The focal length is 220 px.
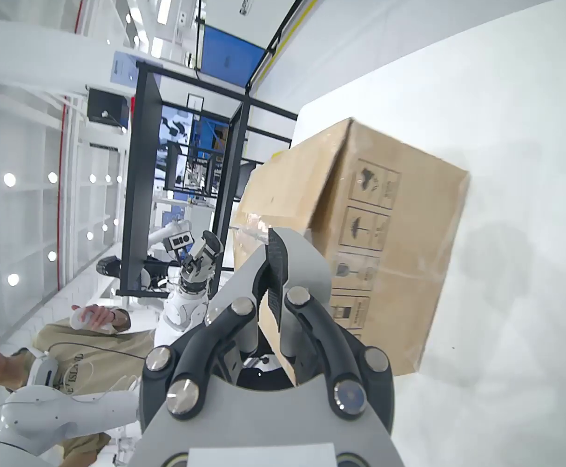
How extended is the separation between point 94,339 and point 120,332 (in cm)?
9.0

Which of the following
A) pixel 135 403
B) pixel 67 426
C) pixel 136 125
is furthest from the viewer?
pixel 136 125

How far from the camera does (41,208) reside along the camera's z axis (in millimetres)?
3897

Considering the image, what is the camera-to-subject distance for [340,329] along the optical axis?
0.076m

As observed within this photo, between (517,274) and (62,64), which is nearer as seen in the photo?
(517,274)

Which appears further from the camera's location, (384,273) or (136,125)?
(136,125)

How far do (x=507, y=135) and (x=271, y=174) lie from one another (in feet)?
0.847

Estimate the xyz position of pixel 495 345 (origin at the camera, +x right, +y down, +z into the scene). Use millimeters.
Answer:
(193, 102, 195)

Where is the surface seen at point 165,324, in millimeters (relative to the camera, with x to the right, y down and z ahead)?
(-300, 234, 564)

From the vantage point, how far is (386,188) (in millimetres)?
194

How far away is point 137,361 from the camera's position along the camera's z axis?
0.780m

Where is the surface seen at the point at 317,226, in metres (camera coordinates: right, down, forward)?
(0.029, -0.005, 0.197)

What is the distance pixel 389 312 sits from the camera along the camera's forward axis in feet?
0.751

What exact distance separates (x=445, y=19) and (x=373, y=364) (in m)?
1.445

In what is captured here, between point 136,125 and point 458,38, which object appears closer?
point 458,38

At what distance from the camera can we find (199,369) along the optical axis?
61 millimetres

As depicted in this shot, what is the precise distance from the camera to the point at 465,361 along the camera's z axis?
21.7 cm

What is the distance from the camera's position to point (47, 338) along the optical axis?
0.737 metres

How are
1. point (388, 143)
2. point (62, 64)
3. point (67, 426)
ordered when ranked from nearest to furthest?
point (388, 143) < point (67, 426) < point (62, 64)

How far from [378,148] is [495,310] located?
7.18 inches

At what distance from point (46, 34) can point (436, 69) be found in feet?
15.258

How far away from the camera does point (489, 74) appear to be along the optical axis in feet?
0.707

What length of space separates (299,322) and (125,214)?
83.4cm
